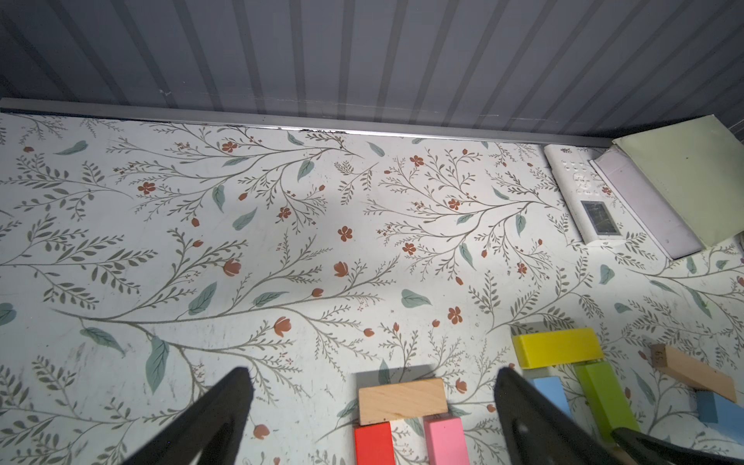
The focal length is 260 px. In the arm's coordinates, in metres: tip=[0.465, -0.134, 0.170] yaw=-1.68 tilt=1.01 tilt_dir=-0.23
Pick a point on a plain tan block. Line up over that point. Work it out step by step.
Plain tan block: pixel (388, 402)
Spot straight below the gripper: (339, 387)
Offset right in the image ~ 0.040 m
Offset up in the image ~ -0.011 m
Image right, in the arm's axes = (cos(yaw), sin(yaw)) = (cos(-1.68), sin(-1.68)) = (-0.109, -0.994)
Image up, in the arm's axes = (-sin(yaw), cos(yaw)) = (0.994, -0.109)
Move = offset right * image right + offset up * image up = 0.040 * (-0.109, -0.994) + (-0.011) * (0.994, -0.109) = (-0.015, -0.039) m
Target = tip + move = (0.465, -0.134) + (-0.015, -0.039) = (0.450, -0.173) m
Length of the move = sqrt((-0.015)**2 + (-0.039)**2) = 0.042 m
Lined up already (within 0.02 m)? 0.042 >= 0.02, so no
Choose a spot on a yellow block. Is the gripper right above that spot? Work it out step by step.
Yellow block: pixel (543, 349)
Spot straight below the gripper: (339, 387)
Offset right in the image ~ 0.200 m
Offset up in the image ~ 0.030 m
Image right, in the arm's axes = (cos(yaw), sin(yaw)) = (cos(-1.68), sin(-1.68)) = (-0.109, -0.994)
Image up, in the arm's axes = (-sin(yaw), cos(yaw)) = (0.994, -0.109)
Move = offset right * image right + offset up * image up = 0.200 * (-0.109, -0.994) + 0.030 * (0.994, -0.109) = (0.008, -0.202) m
Target = tip + move = (0.465, -0.134) + (0.008, -0.202) = (0.473, -0.336) m
Length of the move = sqrt(0.008**2 + (-0.202)**2) = 0.202 m
Lined up (within 0.02 m)? 0.202 >= 0.02, so no
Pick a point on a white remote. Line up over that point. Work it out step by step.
White remote: pixel (579, 183)
Spot straight below the gripper: (339, 387)
Offset right in the image ~ 0.323 m
Offset up in the image ~ 0.236 m
Image right, in the arm's axes = (cos(yaw), sin(yaw)) = (cos(-1.68), sin(-1.68)) = (-0.109, -0.994)
Image up, in the arm's axes = (-sin(yaw), cos(yaw)) = (0.994, -0.109)
Move = offset right * image right + offset up * image up = 0.323 * (-0.109, -0.994) + 0.236 * (0.994, -0.109) = (0.199, -0.347) m
Target = tip + move = (0.465, -0.134) + (0.199, -0.347) = (0.664, -0.481) m
Length of the move = sqrt(0.199**2 + (-0.347)**2) = 0.400 m
Lined up already (within 0.02 m)? 0.400 >= 0.02, so no
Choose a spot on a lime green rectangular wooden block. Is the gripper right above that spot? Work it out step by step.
Lime green rectangular wooden block: pixel (600, 384)
Spot straight below the gripper: (339, 387)
Offset right in the image ~ 0.251 m
Offset up in the image ~ 0.001 m
Image right, in the arm's axes = (cos(yaw), sin(yaw)) = (cos(-1.68), sin(-1.68)) = (-0.109, -0.994)
Image up, in the arm's axes = (-sin(yaw), cos(yaw)) = (0.994, -0.109)
Move = offset right * image right + offset up * image up = 0.251 * (-0.109, -0.994) + 0.001 * (0.994, -0.109) = (-0.026, -0.250) m
Target = tip + move = (0.465, -0.134) + (-0.026, -0.250) = (0.439, -0.384) m
Length of the move = sqrt((-0.026)**2 + (-0.250)**2) = 0.251 m
Lined up (within 0.02 m)? 0.251 >= 0.02, so no
